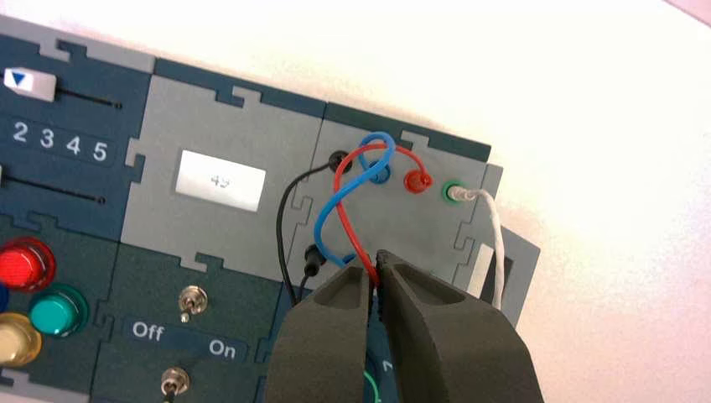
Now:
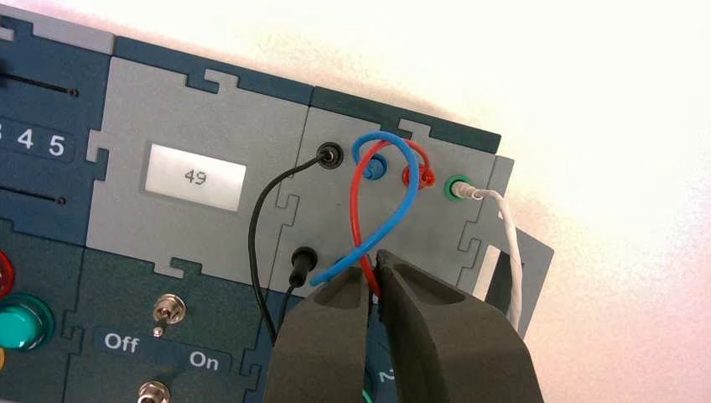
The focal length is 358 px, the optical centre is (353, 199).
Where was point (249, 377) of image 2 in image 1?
[263, 365]
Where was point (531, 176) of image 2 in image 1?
[522, 186]
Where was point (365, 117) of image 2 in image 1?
[370, 129]
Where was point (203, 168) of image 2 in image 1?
[227, 172]
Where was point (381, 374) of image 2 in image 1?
[385, 362]
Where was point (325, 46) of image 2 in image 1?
[334, 67]
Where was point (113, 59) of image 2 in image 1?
[153, 77]
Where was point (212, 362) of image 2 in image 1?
[230, 350]
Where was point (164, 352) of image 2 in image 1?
[186, 340]
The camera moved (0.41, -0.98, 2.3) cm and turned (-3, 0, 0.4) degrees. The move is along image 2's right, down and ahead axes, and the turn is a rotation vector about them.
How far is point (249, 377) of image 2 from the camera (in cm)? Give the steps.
Same point in image 1: (263, 365)
Lens distortion: small
Corrected for the turn = (263, 365) rotated by (3, 0, -0.4) degrees = (266, 343)
Disparity in y = 343 − 377 = -34 px
Pixels from centre = 343 − 199 = 144 px
Depth = (focal length × move down − pixels from centre × move ahead) ÷ disparity = (358 × (-0.98) − 144 × 2.3) ÷ (-34) = (-350.84 − 331.2) ÷ (-34) = -682.04 ÷ (-34) = 20.1 cm
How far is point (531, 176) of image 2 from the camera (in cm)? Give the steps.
Same point in image 1: (522, 186)
Lens distortion: small
Corrected for the turn = (522, 186) rotated by (3, 0, -0.4) degrees = (522, 166)
Disparity in y = 166 − 176 = -10 px
Pixels from centre = 166 − 199 = -33 px
Depth = (focal length × move down − pixels from centre × move ahead) ÷ disparity = (358 × (-0.98) − (-33) × 2.3) ÷ (-10) = (-350.84 − (-75.9)) ÷ (-10) = -274.94 ÷ (-10) = 27.5 cm
